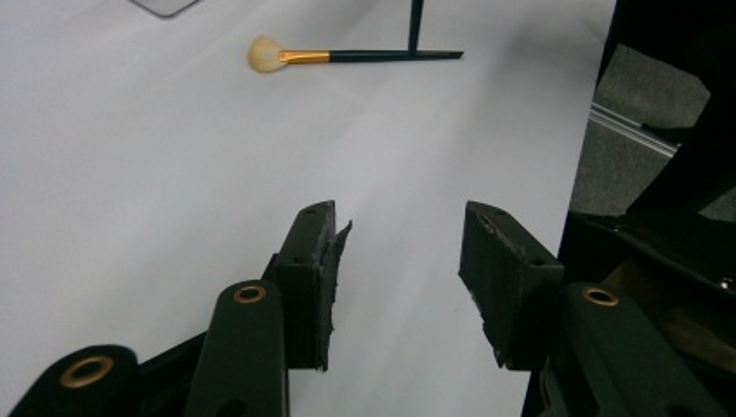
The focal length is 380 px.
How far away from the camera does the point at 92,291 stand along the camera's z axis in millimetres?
176

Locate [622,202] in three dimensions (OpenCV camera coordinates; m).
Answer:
(0.791, -0.020, 1.165)

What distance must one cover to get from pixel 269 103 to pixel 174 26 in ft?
0.326

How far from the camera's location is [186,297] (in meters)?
0.181

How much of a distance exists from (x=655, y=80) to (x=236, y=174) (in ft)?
6.041

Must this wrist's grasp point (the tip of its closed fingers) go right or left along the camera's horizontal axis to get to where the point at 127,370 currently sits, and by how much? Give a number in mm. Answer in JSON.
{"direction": "left", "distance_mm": 44}

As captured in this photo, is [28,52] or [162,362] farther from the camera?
[28,52]

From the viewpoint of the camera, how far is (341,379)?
17.3cm

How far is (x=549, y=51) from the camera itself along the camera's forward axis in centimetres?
32.2

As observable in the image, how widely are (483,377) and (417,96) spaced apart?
18.6cm

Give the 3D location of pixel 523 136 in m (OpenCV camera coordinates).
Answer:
(0.111, -0.052, 0.268)

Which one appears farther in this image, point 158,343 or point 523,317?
point 158,343

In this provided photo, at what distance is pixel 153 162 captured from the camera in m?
0.213

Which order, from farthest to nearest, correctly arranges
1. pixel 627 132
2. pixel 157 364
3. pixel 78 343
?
pixel 627 132 > pixel 78 343 > pixel 157 364

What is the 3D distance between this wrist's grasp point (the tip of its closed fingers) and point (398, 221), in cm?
10.5

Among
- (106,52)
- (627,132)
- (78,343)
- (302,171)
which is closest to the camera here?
(78,343)

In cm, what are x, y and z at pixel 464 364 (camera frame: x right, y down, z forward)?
(4.7, 7.7, 18.6)

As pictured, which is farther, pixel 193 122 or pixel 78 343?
pixel 193 122

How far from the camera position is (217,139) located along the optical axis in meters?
0.227

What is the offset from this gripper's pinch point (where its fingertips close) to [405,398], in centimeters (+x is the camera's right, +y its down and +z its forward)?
(0.8, 8.0, 6.0)

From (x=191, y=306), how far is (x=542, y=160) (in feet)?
0.766

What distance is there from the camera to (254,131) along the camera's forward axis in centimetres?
23.4

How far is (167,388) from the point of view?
6.3 cm

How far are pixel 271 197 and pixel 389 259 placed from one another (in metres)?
0.075

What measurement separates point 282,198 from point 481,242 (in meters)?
0.145

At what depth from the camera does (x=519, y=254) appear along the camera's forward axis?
0.075m

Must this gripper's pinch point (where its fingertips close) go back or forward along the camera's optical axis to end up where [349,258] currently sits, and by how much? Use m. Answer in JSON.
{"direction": "forward", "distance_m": 0.089}
